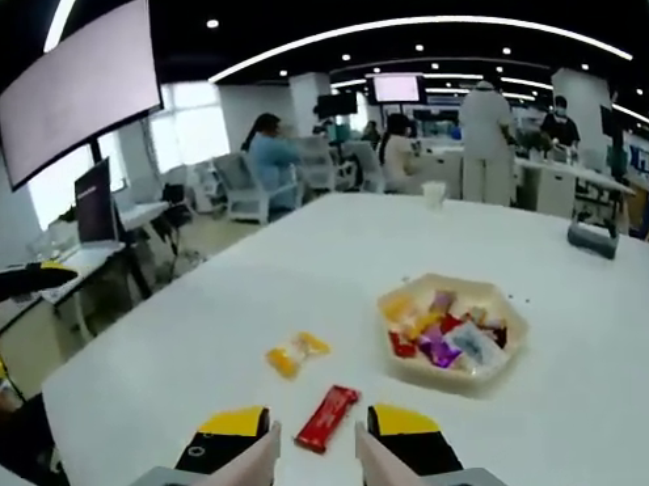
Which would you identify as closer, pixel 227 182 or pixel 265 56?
pixel 227 182

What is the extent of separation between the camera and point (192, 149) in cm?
468.7

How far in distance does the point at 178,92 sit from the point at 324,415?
5.741 m

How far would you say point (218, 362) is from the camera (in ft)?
1.126

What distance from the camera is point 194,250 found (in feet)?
9.370

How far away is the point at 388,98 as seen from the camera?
2.543 metres

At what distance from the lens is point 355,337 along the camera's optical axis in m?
0.365

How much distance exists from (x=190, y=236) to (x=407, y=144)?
9.748 ft

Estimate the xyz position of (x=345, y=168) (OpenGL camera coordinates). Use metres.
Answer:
(0.197, 0.707, -2.550)

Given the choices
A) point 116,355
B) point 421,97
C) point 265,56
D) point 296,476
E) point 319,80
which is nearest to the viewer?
point 296,476

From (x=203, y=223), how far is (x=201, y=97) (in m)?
2.745

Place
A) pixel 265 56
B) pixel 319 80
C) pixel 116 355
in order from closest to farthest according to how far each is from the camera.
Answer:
1. pixel 116 355
2. pixel 265 56
3. pixel 319 80

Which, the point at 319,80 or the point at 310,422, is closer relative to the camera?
the point at 310,422

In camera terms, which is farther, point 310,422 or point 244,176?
point 244,176

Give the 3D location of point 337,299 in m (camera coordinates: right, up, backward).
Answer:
(0.022, -0.094, -0.455)

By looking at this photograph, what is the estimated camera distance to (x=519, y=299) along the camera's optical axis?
0.381 m

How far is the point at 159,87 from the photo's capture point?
497mm

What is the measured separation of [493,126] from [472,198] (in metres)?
0.649

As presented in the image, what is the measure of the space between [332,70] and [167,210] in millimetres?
5488

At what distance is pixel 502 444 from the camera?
0.177 meters

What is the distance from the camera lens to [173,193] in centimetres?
215.5

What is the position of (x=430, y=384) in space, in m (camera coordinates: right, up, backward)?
(0.124, -0.158, -0.271)

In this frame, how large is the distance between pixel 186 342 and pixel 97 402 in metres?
0.191
